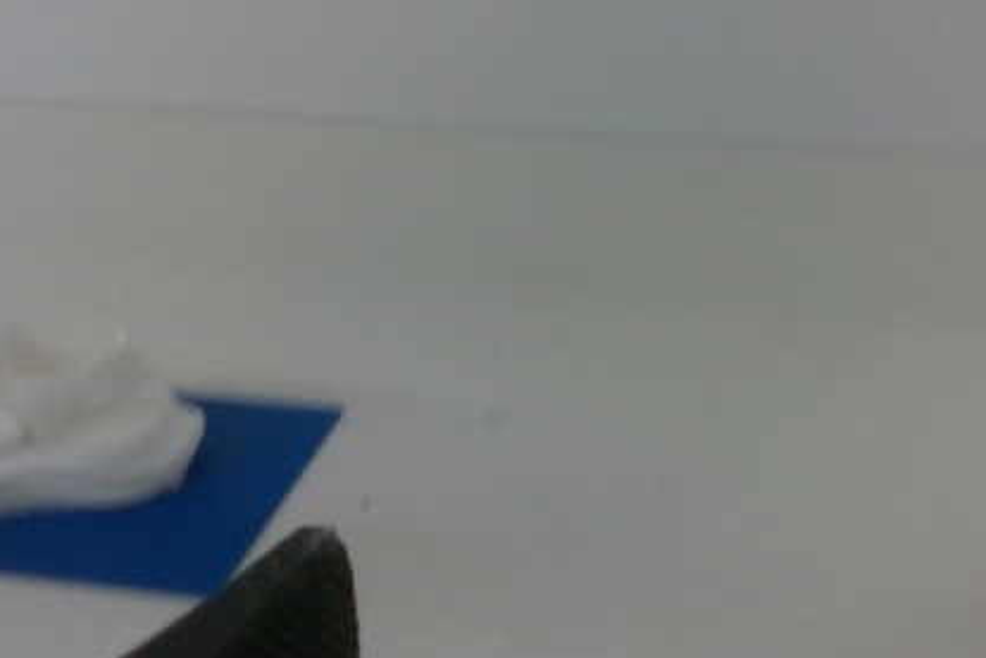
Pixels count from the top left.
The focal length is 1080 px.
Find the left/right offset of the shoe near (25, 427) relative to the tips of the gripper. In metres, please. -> 0.207 to the left
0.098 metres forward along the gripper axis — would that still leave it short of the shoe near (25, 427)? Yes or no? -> yes
